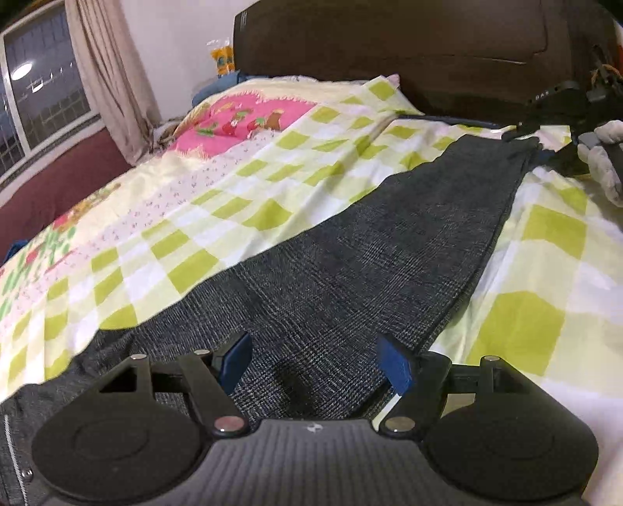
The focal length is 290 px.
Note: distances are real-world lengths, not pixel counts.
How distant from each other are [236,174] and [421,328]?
483mm

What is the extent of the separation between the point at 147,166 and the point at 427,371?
1.038m

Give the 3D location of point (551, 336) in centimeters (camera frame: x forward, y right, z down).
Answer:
(11.6, 13.0, 3.6)

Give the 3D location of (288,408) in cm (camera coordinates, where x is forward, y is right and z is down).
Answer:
(16.1, -1.5, 8.3)

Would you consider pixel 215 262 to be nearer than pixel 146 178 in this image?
Yes

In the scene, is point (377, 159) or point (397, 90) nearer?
point (377, 159)

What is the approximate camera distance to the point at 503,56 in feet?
1.454

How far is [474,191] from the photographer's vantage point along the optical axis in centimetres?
28.0

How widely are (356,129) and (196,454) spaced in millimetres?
586

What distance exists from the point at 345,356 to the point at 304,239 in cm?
14.3

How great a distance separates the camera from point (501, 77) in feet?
1.588

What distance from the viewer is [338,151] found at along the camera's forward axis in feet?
1.489

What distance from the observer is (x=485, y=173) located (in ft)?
0.984

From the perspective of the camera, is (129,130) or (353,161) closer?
(353,161)

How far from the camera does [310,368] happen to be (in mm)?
180

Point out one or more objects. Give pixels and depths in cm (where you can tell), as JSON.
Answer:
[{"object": "pink pillow", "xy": [241, 117], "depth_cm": 71.1}, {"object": "window", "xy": [43, 93]}, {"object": "pants", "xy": [370, 253], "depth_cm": 25.5}, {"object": "headboard", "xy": [428, 51], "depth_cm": 58.1}]

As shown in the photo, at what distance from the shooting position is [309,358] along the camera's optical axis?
0.186m

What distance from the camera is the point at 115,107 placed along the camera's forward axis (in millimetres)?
1427
